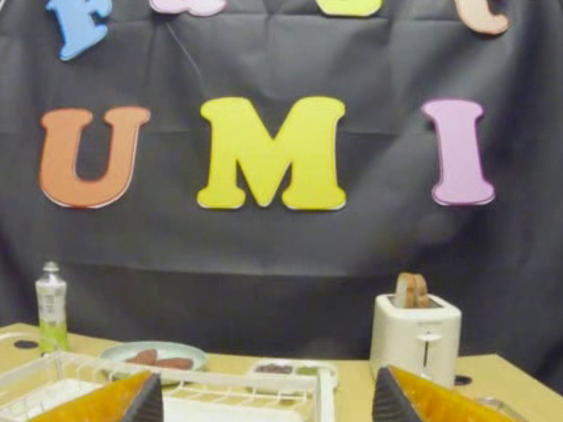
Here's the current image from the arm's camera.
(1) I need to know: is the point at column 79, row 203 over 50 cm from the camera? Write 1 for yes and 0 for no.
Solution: 1
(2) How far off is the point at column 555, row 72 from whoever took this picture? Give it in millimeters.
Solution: 939 mm or so.
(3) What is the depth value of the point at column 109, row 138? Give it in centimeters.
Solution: About 98.5 cm.
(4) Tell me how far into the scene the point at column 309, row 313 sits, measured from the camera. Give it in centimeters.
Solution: 92.6 cm or so.
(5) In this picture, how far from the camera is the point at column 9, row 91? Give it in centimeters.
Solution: Maybe 95.9 cm.
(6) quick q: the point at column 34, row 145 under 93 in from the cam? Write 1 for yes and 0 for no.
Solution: 1
